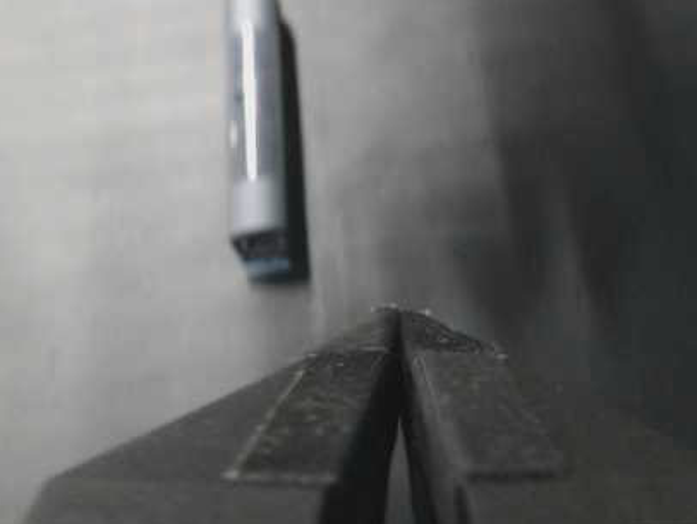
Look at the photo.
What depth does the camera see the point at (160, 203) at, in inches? About 16.8 in.
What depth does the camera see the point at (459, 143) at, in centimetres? About 42.7 cm.
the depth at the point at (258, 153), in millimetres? About 400 mm.
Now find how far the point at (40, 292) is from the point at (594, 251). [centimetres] About 20.2 cm.
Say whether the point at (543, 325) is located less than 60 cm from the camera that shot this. Yes.
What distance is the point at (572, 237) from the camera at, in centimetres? About 39.9 cm.
